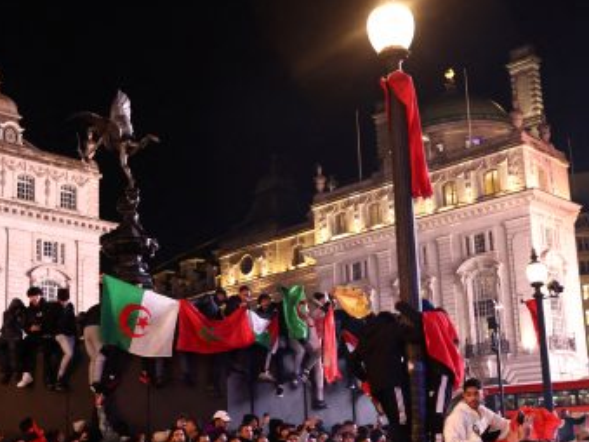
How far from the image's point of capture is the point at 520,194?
62408mm

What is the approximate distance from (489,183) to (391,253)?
9.21m

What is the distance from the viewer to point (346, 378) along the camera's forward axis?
766 inches

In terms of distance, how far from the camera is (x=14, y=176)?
60374 millimetres

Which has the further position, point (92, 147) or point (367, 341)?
point (92, 147)

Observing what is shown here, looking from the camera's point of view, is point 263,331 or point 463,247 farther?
point 463,247

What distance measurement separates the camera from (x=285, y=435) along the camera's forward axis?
14.7 m

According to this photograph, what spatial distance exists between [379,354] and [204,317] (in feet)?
24.2

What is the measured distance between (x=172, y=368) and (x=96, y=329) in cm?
164

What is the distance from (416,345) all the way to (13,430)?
12.0m

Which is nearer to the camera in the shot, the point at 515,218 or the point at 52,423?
the point at 52,423

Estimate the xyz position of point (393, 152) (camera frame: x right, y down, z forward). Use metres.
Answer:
(0.99, -0.69, 9.34)

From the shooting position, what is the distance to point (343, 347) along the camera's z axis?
18.8 metres

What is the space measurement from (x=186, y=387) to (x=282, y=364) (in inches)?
76.1

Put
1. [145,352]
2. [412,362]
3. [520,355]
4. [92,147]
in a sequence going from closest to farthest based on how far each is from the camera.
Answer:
[412,362], [145,352], [92,147], [520,355]

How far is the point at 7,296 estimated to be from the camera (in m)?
57.3

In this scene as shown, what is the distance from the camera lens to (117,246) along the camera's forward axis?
19247 mm

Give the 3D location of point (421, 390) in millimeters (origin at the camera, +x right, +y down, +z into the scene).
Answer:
(1295, 1747, 9363)

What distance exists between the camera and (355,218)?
72168 mm

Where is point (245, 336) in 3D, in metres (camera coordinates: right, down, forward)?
(-0.92, 2.20, 16.96)

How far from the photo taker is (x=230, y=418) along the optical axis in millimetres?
16768

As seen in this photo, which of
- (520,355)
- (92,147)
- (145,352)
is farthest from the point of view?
(520,355)

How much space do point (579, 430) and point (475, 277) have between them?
1860 inches
